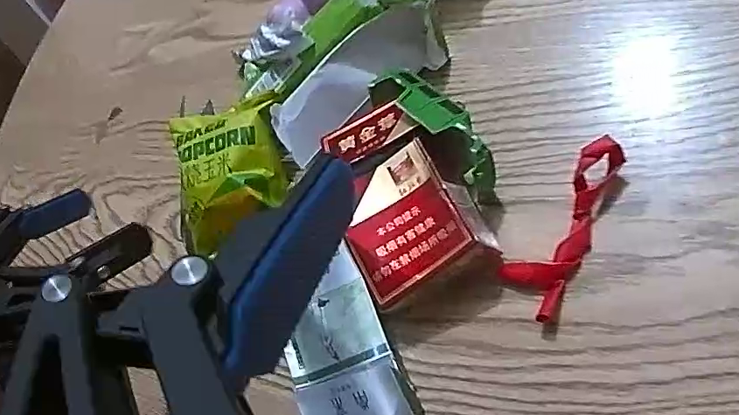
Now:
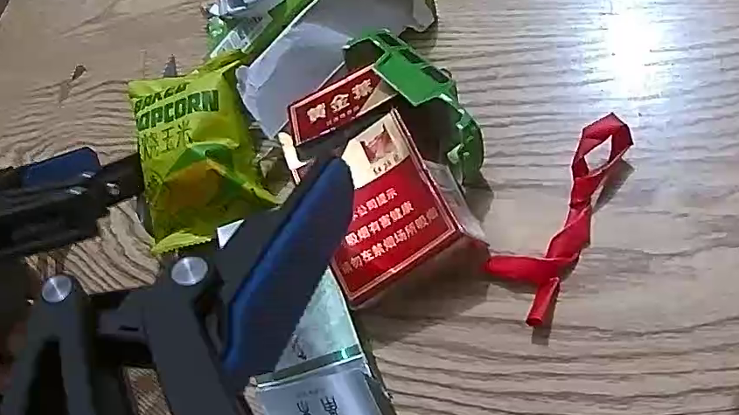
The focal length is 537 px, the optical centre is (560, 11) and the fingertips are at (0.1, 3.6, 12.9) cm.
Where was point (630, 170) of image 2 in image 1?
[625, 184]
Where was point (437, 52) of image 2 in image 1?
[452, 88]
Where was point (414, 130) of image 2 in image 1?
[435, 156]
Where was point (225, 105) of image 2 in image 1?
[261, 139]
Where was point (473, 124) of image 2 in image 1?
[485, 148]
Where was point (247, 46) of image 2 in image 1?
[279, 86]
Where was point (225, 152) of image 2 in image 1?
[261, 180]
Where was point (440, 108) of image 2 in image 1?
[456, 136]
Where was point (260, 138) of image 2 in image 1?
[292, 168]
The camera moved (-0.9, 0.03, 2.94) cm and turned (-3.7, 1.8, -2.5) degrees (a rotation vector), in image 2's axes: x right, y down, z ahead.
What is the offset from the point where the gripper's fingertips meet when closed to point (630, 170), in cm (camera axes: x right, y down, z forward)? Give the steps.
In image 1: (625, 184)
Lens distortion: small
Without the rotation = (625, 184) rotated by (3.7, -1.8, 2.5) degrees = (600, 148)
Shift in x = 600 - 630 = -30 px
Pixels from centre = 600 - 560 = 40 px
Depth = (focal length * move right - pixels from centre * move ahead) / shift = (537 * (-0.9) - 40 * 2.94) / (-30) = (-483.3 - 117.6) / (-30) = -600.9 / (-30) = 20.0 cm
Right of the camera: about 2.7 cm
Down from the camera: about 6.1 cm
From the fingertips = (right, down, depth) - fingertips = (2.7, 6.1, 20.0) - (0.1, 3.6, 12.9) = (2.6, 2.5, 7.1) cm
Between the fingers? no
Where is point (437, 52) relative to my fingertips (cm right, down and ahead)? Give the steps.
In image 1: (452, 88)
Lens distortion: small
Without the rotation = (452, 88) rotated by (3.7, -1.8, 2.5) degrees = (433, 48)
Shift in x = 433 - 437 = -4 px, too small to triangulate
Estimated depth: about 24.9 cm
Right of the camera = (x - centre x) * depth / focal length = (437 - 560) * 24.9 / 537 = -5.7 cm
Down from the camera = (y - centre y) * depth / focal length = (52 - 11) * 24.9 / 537 = 1.9 cm
From the fingertips = (right, down, depth) - fingertips = (-5.7, 1.9, 24.9) - (0.1, 3.6, 12.9) = (-5.8, -1.7, 12.0) cm
Between the fingers? no
